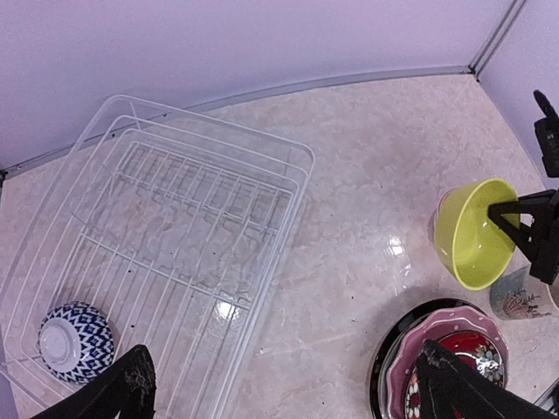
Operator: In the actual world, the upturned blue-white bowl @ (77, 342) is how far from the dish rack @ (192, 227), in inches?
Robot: Around 8.9 in
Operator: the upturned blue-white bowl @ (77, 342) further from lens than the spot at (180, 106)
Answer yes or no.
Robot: No
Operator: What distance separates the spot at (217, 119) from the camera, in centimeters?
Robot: Around 51.0 cm
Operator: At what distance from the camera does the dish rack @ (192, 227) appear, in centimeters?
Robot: Around 43.1 cm
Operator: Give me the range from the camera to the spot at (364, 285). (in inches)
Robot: Around 16.2 in
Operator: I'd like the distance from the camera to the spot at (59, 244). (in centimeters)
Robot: Around 40.3 cm
